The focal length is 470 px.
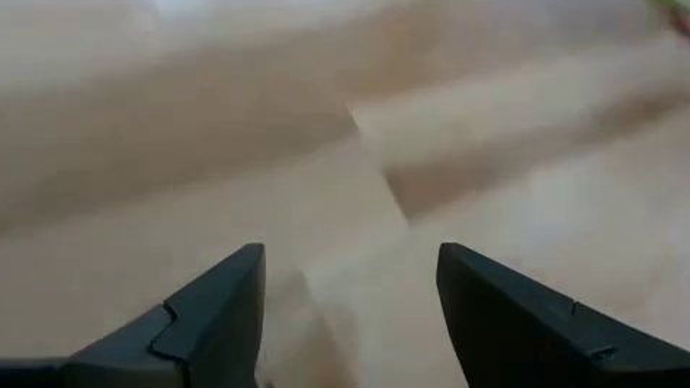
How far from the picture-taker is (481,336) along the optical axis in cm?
8.7

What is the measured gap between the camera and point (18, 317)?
0.098 metres

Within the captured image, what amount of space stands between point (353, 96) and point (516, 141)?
0.235 ft

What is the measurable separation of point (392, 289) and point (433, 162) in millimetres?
51

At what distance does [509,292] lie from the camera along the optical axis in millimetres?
81

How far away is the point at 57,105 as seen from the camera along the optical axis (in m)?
0.119

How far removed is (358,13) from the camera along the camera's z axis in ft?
0.600

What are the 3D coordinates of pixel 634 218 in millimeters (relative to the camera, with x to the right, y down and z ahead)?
(120, 10, 202)

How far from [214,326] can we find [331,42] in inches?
5.04

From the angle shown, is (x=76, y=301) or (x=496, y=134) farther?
(x=496, y=134)

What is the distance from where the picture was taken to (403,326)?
137 millimetres

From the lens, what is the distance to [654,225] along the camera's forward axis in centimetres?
20.6

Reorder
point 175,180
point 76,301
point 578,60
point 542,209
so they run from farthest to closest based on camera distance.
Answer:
point 578,60
point 542,209
point 175,180
point 76,301

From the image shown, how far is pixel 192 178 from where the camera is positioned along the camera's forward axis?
12.8cm

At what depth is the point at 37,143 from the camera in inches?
4.47

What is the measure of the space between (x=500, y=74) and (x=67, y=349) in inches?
7.30

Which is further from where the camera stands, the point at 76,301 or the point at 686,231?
the point at 686,231

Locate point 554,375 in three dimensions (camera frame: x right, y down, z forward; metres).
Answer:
(0.029, 0.025, 0.067)

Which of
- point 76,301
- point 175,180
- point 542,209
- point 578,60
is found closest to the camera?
point 76,301

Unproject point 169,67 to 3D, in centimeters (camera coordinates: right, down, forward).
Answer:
(-5.3, -3.8, 13.8)

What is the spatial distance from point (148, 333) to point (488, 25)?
8.00 inches

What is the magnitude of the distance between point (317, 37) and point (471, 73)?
68 millimetres

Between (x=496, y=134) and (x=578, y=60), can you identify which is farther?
(x=578, y=60)
